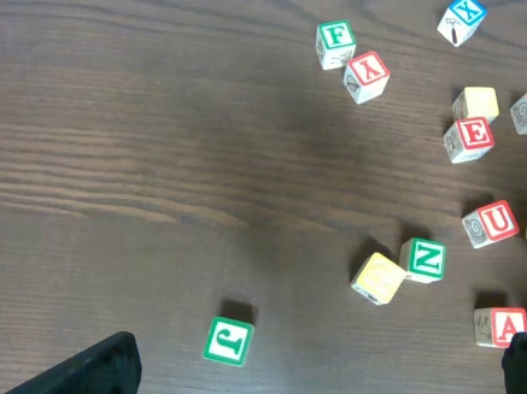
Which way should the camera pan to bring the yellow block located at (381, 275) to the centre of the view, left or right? Right
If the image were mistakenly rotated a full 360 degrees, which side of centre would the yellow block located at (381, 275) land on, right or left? Right
